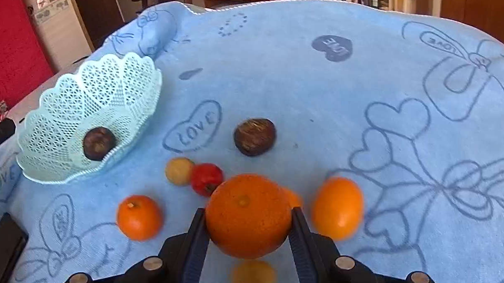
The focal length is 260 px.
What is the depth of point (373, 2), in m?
0.967
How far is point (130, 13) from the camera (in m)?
3.980
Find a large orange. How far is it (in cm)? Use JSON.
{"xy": [247, 212], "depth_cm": 10.1}
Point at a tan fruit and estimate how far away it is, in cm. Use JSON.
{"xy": [178, 168], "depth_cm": 22.0}
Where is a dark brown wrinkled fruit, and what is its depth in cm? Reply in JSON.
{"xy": [99, 140], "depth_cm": 25.7}
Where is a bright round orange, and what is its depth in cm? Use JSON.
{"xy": [338, 208], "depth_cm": 15.6}
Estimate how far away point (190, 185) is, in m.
0.230
